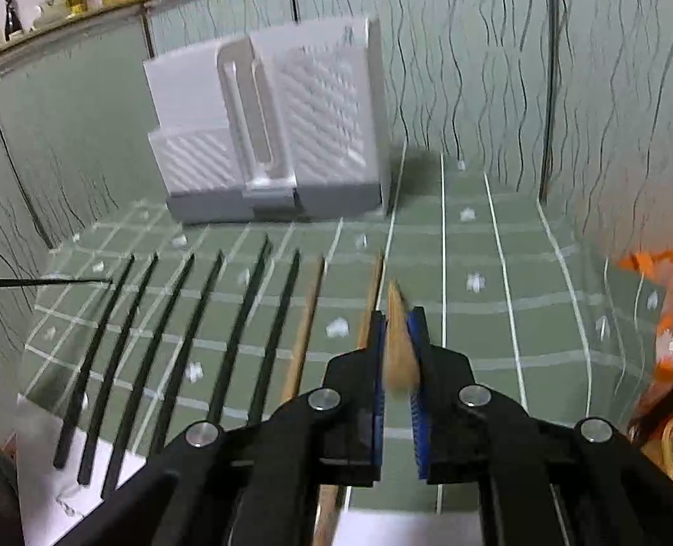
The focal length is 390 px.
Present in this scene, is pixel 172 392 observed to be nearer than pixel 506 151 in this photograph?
Yes

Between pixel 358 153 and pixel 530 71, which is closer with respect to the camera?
pixel 358 153

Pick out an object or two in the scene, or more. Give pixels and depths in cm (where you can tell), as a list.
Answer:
- black chopsticks [188, 339]: 28.5 cm
- wooden chopstick [400, 355]

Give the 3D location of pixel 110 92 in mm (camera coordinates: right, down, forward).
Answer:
(-549, -398, 739)

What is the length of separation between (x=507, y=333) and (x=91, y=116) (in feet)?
2.99

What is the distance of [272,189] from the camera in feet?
1.19

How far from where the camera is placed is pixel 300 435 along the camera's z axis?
2.89 inches

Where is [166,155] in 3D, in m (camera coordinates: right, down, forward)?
(-0.180, -0.115, 0.367)

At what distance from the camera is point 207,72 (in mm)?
318

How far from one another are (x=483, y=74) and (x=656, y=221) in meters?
0.41

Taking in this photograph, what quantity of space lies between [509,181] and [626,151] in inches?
8.65

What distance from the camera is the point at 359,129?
1.025ft

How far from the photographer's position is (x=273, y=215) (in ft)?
1.25

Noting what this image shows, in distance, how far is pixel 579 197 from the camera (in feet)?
1.87

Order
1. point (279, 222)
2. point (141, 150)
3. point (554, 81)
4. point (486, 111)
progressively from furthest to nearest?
point (141, 150)
point (486, 111)
point (554, 81)
point (279, 222)

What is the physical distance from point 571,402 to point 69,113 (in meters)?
0.96

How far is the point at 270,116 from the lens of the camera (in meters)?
0.32

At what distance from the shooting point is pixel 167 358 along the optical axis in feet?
0.90
